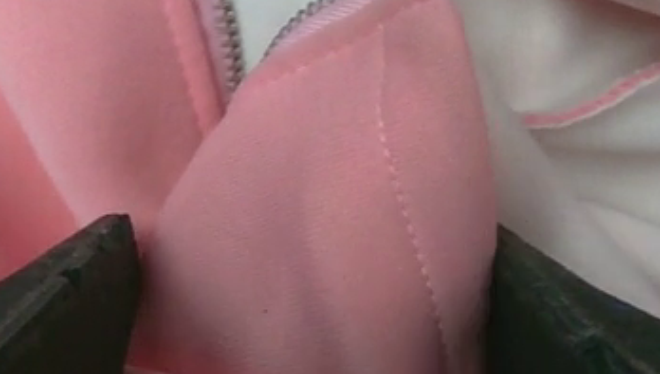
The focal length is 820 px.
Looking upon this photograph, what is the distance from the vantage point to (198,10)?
16.3 centimetres

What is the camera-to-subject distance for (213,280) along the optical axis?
0.433 feet

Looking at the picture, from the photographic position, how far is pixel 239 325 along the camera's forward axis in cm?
13.2

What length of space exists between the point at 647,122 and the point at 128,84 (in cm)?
10.4

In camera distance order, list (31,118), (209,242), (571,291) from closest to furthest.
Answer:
(571,291) → (209,242) → (31,118)

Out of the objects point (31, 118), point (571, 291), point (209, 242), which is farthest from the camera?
point (31, 118)

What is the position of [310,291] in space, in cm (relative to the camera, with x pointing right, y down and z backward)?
(-0.3, 1.6, -12.5)

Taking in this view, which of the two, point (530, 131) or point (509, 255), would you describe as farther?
point (530, 131)

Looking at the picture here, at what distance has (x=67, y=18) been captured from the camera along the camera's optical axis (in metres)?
0.15

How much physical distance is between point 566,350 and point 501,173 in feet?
0.22

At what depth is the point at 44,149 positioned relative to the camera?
0.15m

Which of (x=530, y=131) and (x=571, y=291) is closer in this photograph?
(x=571, y=291)

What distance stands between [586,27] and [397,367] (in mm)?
81

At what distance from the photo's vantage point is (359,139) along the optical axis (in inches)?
4.67

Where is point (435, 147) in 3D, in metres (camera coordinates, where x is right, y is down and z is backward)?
(0.015, -0.006, -0.120)

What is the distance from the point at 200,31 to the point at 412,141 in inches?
2.48

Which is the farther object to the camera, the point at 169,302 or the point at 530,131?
the point at 530,131

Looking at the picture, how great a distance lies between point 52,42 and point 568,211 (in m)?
0.11

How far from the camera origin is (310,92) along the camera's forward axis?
12.0cm

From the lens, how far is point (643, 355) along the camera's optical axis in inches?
3.39

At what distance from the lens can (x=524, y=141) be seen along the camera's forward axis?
0.16 metres

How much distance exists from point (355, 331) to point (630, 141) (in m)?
0.08

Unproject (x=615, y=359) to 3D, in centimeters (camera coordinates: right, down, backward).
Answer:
(2.9, 1.8, -8.5)
